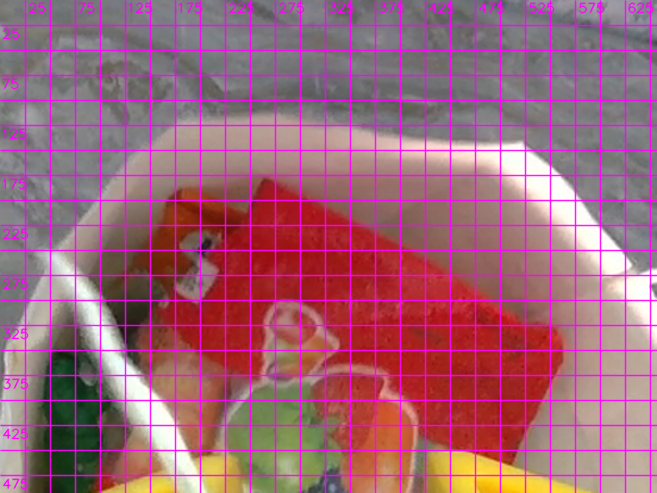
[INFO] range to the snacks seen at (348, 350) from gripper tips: 137 millimetres
